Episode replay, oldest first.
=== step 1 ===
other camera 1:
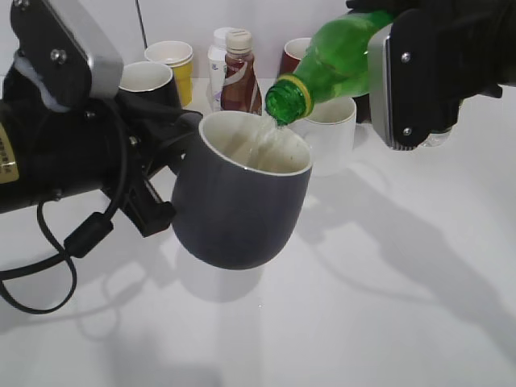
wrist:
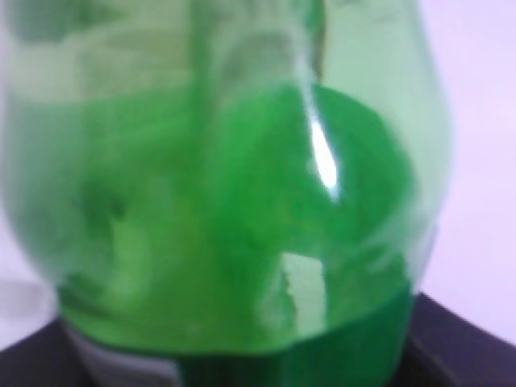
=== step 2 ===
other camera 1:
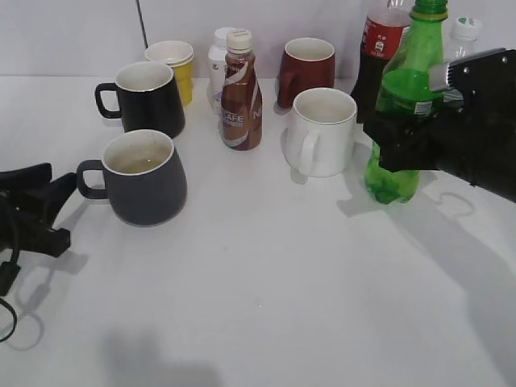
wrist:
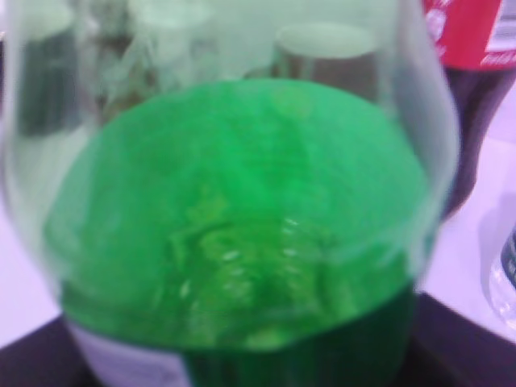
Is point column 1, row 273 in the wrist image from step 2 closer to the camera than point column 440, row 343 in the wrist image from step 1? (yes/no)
No
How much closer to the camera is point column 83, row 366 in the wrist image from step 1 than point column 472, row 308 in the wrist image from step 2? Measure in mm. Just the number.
102
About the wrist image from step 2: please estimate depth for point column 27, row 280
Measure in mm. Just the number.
179
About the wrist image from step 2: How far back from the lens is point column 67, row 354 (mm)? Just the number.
64
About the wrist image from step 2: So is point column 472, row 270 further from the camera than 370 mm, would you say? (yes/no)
No
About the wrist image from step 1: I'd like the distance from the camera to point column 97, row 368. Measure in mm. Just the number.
60
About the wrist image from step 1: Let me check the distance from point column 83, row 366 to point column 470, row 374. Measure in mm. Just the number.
56
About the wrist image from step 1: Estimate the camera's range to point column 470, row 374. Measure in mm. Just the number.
55
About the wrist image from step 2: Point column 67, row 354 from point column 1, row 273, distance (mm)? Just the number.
148
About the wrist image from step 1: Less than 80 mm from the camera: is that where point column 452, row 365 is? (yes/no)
Yes
